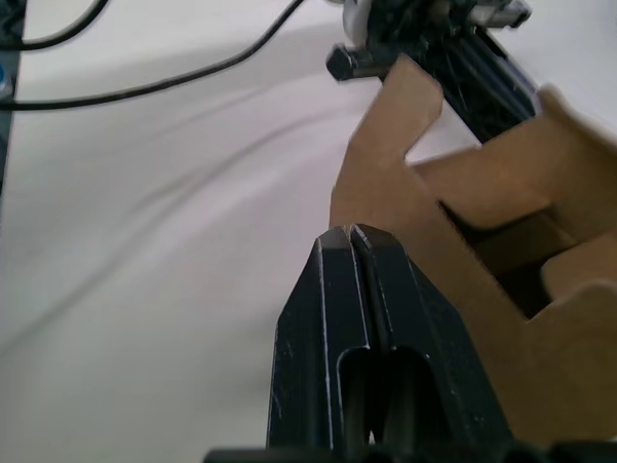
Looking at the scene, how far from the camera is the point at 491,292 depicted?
8.6 centimetres

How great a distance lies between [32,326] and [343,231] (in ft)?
0.595

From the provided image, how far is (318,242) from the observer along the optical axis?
80 millimetres

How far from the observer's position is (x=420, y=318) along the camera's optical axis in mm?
63

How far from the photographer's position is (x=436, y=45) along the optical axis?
0.174 metres

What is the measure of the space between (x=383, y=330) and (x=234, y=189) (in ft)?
0.611

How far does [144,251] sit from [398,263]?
0.576ft

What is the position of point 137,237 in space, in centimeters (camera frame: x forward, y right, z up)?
(21.8, -9.4, -0.3)

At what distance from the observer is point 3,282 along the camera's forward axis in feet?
0.678

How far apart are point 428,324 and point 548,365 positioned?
30 mm

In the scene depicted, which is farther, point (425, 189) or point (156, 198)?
point (156, 198)

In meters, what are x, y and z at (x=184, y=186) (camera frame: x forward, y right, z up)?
(0.238, -0.074, 0.027)

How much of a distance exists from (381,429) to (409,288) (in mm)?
23

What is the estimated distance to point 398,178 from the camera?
0.105 metres

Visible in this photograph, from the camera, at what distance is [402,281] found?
0.224 feet

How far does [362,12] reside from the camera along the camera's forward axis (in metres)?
0.172

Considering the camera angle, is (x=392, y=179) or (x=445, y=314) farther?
(x=392, y=179)

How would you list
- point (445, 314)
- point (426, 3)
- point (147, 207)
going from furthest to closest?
point (147, 207), point (426, 3), point (445, 314)

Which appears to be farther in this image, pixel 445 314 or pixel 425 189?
pixel 425 189

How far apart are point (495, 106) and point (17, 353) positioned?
23.8 centimetres

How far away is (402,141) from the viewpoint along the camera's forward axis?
10.6 cm

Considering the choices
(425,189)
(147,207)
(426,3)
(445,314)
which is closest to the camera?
(445,314)

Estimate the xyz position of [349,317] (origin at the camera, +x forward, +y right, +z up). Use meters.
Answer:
(0.064, 0.006, -0.013)
